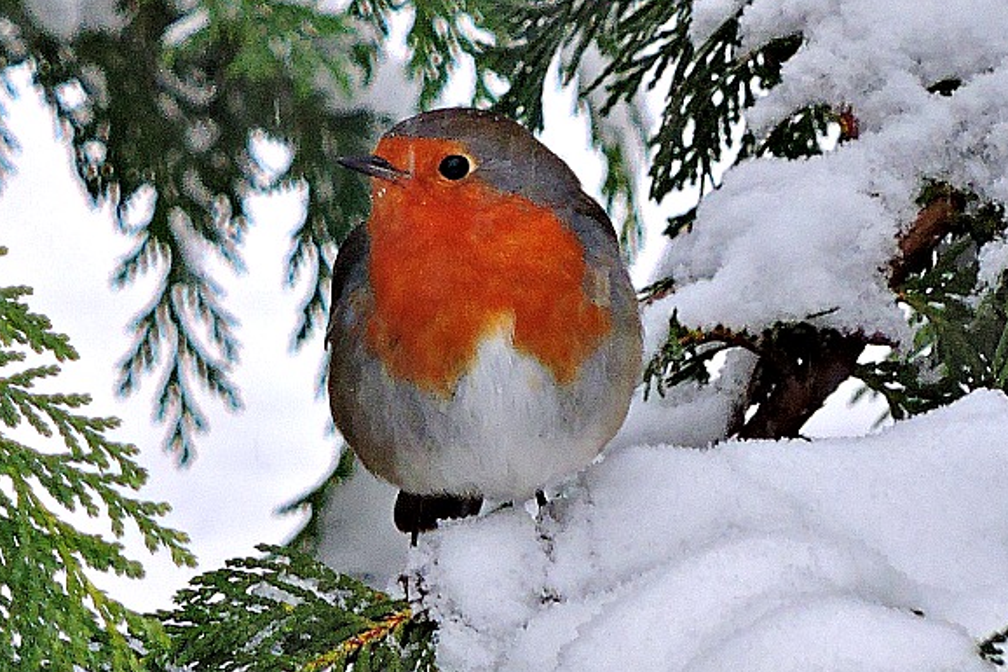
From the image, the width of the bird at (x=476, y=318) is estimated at 0.067 m.
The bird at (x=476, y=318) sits 0.464 m from the camera.
